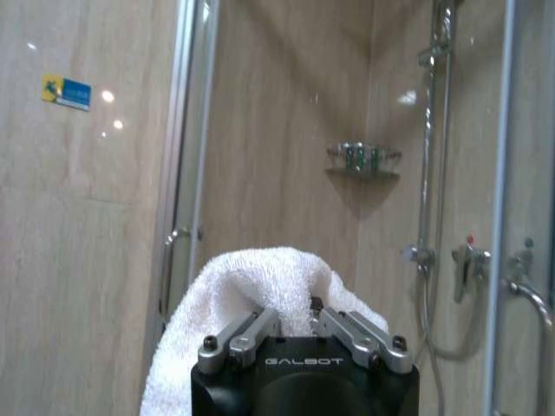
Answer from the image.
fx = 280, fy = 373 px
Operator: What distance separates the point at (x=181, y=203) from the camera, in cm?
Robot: 60.3 cm
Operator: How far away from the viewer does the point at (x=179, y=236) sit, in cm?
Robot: 58.0 cm
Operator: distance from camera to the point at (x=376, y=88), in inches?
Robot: 50.1 in
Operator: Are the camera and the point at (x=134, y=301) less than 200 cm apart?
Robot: yes
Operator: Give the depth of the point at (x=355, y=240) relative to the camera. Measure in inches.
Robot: 49.1 in
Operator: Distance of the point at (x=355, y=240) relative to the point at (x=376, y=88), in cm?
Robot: 52.0 cm
